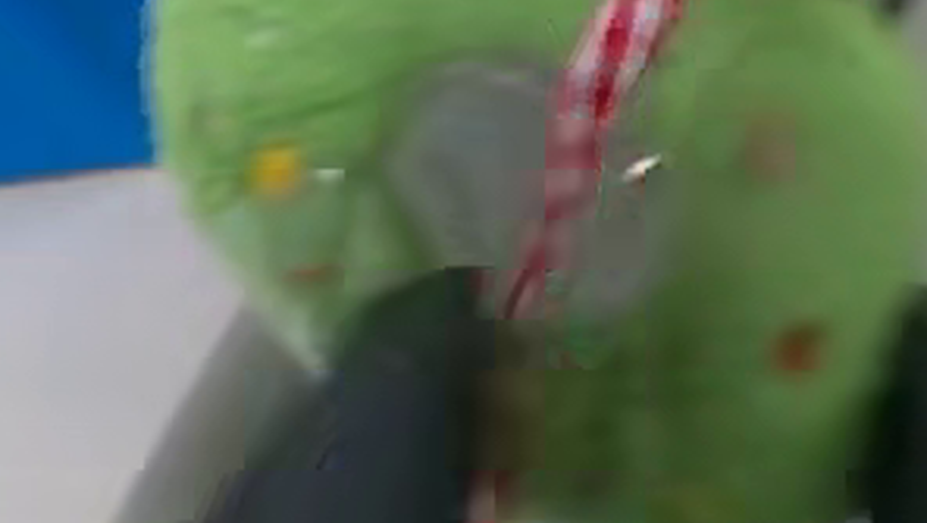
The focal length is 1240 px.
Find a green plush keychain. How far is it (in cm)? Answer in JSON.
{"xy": [521, 39], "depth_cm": 9.0}
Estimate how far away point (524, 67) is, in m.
0.09
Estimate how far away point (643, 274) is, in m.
0.09
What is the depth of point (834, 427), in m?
0.09
